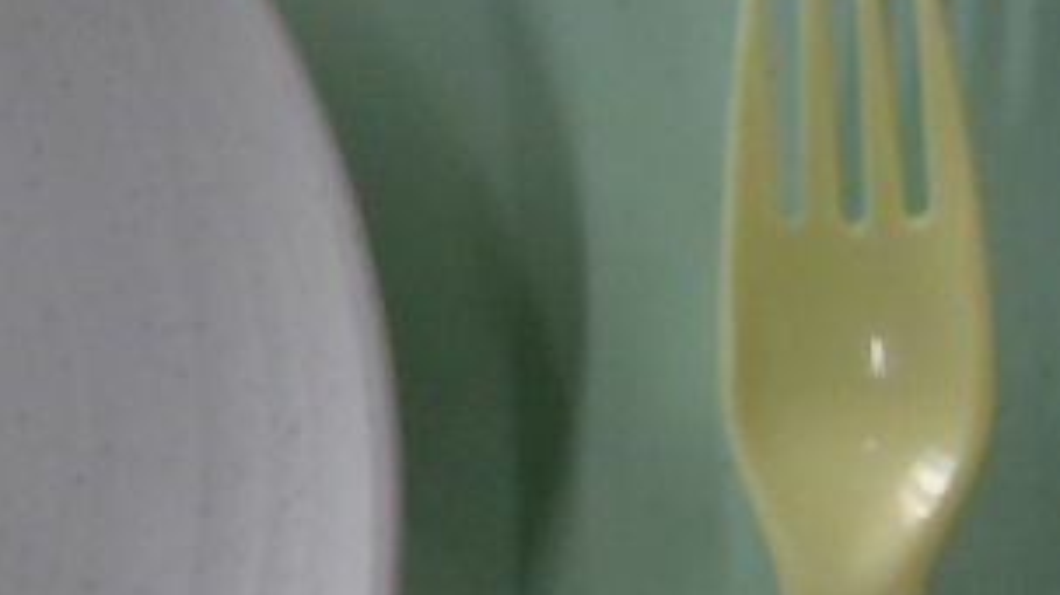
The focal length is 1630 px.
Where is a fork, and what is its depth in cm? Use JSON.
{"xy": [855, 313], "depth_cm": 15.2}
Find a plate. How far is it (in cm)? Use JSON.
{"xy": [1, 407], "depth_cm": 17.4}
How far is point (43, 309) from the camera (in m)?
0.172
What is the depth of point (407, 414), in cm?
17.8
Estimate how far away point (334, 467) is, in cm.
15.8
